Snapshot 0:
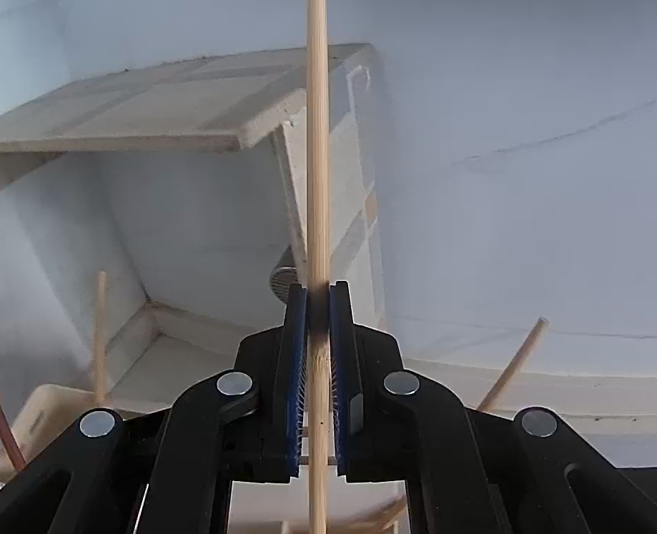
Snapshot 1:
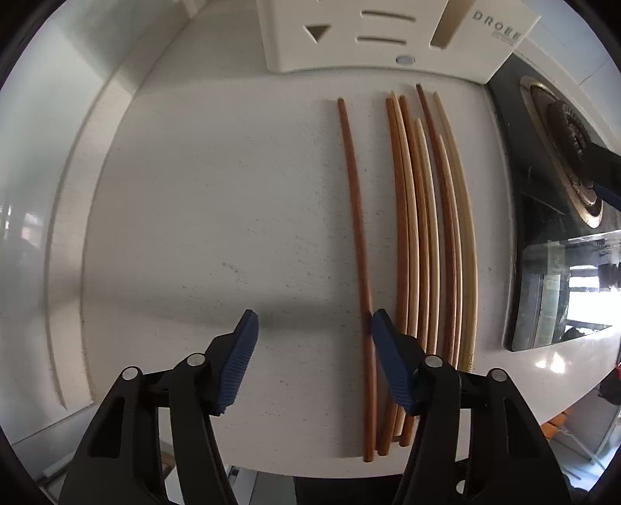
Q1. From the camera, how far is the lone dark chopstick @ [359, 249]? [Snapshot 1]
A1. 12.8 cm

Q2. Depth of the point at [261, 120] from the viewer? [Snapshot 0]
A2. 13.3 cm

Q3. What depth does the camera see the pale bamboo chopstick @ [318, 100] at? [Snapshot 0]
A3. 10.8 cm

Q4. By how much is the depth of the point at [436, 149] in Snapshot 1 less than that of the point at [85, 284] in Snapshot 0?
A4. 25.5 cm

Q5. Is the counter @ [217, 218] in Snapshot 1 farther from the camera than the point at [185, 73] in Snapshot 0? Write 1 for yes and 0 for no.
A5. 0

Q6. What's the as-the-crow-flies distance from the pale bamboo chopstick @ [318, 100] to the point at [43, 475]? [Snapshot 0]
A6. 10.5 cm

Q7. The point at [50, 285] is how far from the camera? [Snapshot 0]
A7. 34.8 cm

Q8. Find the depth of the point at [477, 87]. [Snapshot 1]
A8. 14.1 cm

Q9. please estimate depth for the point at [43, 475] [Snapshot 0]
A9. 5.4 cm

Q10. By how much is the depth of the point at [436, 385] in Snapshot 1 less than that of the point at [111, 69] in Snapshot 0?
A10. 23.7 cm

